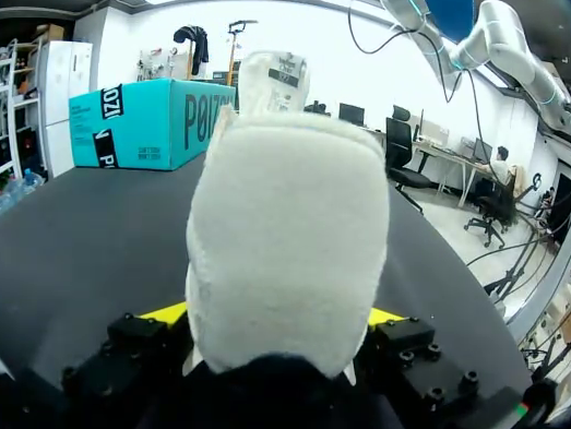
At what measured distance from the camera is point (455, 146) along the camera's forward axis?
2.95 meters

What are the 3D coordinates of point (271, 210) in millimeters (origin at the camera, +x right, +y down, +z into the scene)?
(-3, -1, 53)

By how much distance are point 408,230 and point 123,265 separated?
325 millimetres

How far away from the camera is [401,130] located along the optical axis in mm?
2175

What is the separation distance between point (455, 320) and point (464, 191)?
3741 millimetres

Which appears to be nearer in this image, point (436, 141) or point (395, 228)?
point (395, 228)

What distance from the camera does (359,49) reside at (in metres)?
2.44

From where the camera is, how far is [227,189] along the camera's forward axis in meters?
0.05

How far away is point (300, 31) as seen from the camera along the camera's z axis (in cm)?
238.8

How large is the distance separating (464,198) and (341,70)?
103.30 inches

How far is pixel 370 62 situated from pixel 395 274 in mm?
3394

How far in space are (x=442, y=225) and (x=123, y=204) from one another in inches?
107.93

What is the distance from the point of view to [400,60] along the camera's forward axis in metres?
2.49

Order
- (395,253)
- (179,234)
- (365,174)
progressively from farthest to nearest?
(395,253)
(179,234)
(365,174)

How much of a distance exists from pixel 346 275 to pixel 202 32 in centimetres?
286.0

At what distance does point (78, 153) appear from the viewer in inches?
12.83

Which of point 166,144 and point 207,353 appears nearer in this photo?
point 207,353

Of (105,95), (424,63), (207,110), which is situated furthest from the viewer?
(424,63)

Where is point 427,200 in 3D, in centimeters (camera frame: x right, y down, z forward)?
(199.6, -21.6, 278.5)

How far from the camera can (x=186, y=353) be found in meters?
0.08

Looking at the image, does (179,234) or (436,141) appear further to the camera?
(436,141)

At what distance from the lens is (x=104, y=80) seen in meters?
2.04

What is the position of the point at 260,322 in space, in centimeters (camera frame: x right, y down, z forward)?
(-0.6, 2.7, 5.3)
